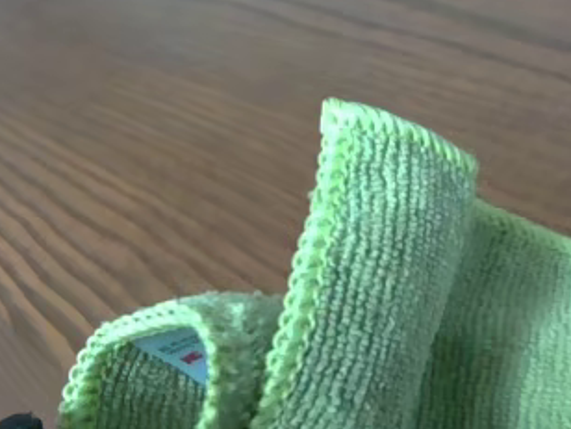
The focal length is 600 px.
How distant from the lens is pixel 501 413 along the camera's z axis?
0.470 ft

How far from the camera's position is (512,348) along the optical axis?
15.2 cm

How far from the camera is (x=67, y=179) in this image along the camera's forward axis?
30.6cm

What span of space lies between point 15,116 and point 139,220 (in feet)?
0.475

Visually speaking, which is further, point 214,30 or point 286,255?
point 214,30

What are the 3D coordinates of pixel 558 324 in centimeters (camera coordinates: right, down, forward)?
(7.3, 2.9, 15.3)

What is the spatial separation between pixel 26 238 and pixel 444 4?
22.0cm

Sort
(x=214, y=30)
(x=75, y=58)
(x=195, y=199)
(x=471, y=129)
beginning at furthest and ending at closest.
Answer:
1. (x=75, y=58)
2. (x=214, y=30)
3. (x=195, y=199)
4. (x=471, y=129)

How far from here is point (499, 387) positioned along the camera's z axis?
14.7 cm

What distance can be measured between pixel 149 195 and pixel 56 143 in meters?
0.086

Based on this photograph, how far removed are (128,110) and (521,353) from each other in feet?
0.781

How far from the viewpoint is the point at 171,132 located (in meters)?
0.295

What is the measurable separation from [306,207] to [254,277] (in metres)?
0.034

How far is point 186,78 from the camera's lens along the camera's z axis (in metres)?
0.317

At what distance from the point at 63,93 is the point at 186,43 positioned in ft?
0.256

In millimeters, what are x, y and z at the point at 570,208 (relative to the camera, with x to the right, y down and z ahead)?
(92, -2, 187)

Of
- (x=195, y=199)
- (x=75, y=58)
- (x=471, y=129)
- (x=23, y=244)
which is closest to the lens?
(x=471, y=129)

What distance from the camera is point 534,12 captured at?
246mm

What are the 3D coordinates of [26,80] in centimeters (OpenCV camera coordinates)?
(-15.5, -8.0, 38.2)

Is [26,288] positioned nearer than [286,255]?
No

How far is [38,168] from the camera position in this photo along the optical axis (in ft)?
1.054

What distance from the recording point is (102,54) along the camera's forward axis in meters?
0.364

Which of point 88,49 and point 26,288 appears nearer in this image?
point 26,288
